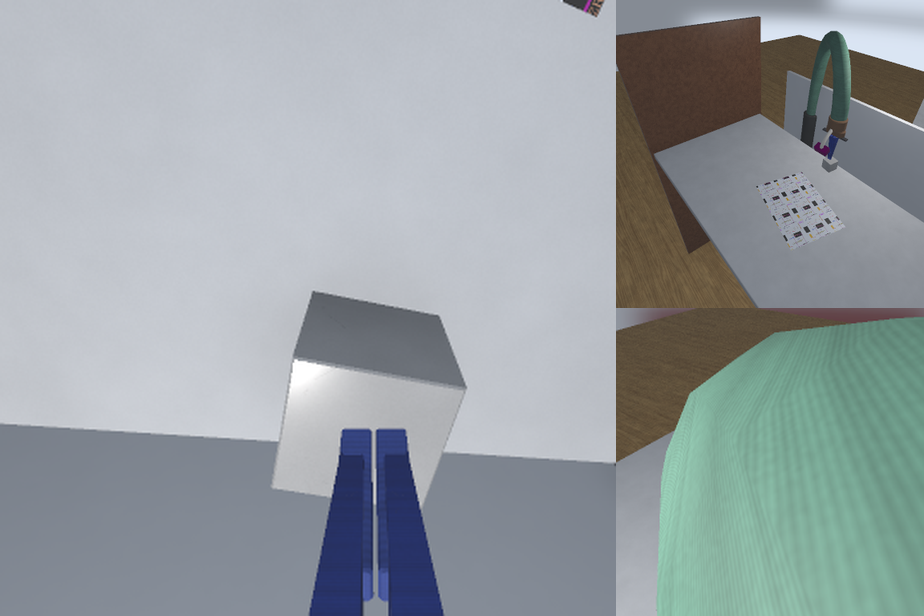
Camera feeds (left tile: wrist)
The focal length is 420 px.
the cube at x=365, y=387 alignment move from the gripper's centerline = Left: 0.1 inches, up: 0.3 inches.
approach-axis distance from the fingertips to the cube at x=365, y=387 = 0.4 inches.
